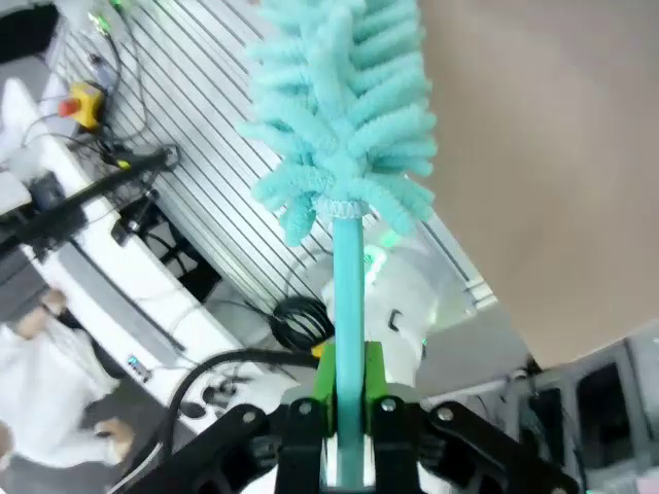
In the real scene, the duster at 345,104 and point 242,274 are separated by 67.1 centimetres, point to point.
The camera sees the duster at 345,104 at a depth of 10.2 centimetres.
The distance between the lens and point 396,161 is 11.4 centimetres.
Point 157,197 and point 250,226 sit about 18.4 centimetres from each other.
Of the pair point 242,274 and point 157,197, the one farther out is point 242,274.
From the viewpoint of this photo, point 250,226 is 67.4 centimetres away.
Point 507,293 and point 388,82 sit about 38.5 centimetres from each other.
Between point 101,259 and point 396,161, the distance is 84.4 centimetres.
